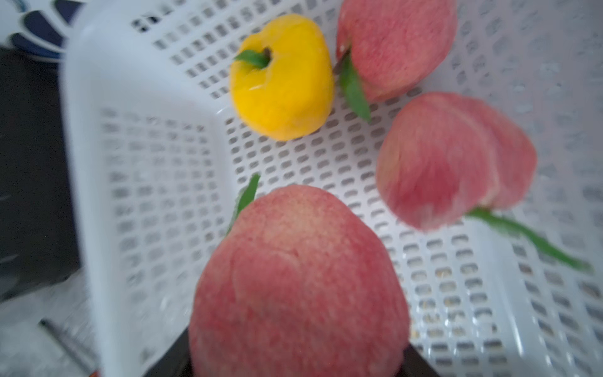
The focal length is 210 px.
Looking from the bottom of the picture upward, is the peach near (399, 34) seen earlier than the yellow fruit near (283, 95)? No
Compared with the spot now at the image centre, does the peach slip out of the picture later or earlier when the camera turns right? Later
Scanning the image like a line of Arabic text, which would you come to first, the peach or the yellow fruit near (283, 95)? The peach
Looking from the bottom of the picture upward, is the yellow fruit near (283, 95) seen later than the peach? No
